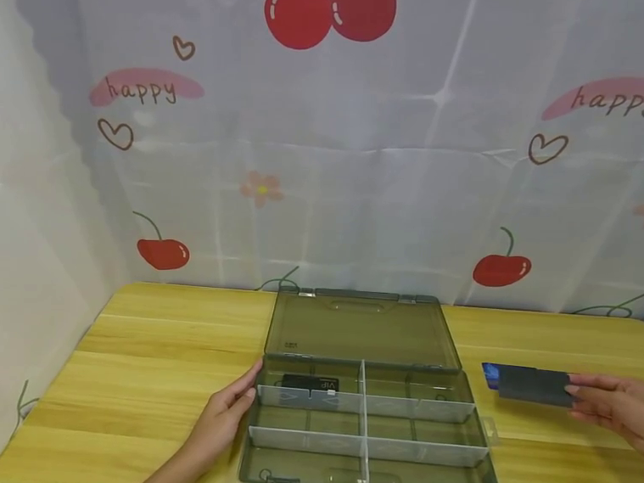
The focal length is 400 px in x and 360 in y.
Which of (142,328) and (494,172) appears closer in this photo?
(494,172)

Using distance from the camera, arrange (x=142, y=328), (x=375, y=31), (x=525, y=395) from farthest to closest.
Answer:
(x=142, y=328), (x=525, y=395), (x=375, y=31)

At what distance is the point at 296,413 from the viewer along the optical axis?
1.827 ft

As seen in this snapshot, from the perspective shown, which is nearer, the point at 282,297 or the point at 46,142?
the point at 46,142

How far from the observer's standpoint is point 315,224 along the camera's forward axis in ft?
2.227

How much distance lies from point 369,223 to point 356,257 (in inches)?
3.26

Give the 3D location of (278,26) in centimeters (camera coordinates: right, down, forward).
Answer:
(-5.3, -28.0, 49.4)

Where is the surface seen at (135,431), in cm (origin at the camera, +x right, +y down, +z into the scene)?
(-25.6, 29.0, 52.2)

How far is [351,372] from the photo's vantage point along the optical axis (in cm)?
61.2

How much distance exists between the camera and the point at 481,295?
2.524ft

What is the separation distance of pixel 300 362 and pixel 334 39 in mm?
491

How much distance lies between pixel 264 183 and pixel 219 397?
0.356 m

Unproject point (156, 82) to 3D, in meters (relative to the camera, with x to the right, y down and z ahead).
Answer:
(-0.221, -0.234, 0.539)

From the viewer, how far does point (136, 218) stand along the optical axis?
69.1 centimetres

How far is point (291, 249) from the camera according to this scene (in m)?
0.722

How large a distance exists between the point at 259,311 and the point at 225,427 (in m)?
0.282

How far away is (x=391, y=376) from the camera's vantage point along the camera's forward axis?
23.65 inches

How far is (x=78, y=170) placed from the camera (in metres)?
0.587

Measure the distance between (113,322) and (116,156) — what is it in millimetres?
322

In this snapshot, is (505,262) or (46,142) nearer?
(46,142)

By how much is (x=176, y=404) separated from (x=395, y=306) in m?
0.418

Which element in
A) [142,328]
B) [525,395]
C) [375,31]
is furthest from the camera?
[142,328]

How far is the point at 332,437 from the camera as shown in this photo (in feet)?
1.646
